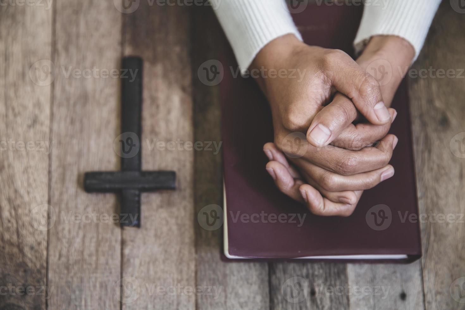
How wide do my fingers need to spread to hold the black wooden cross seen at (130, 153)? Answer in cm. Something like 7.5 cm.
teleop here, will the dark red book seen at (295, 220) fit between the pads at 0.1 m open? no
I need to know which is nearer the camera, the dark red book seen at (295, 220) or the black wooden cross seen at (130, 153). The dark red book is closer.
